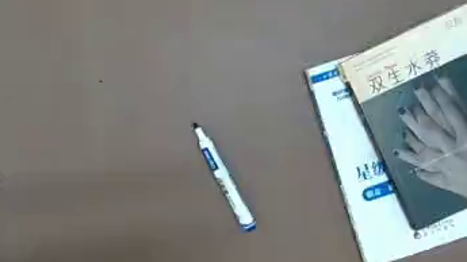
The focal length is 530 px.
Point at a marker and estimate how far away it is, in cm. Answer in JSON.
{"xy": [214, 160], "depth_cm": 58.8}
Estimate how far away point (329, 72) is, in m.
0.59
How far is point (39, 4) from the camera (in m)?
0.59
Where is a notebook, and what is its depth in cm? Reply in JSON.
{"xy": [433, 91], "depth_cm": 58.0}
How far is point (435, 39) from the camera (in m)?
0.58
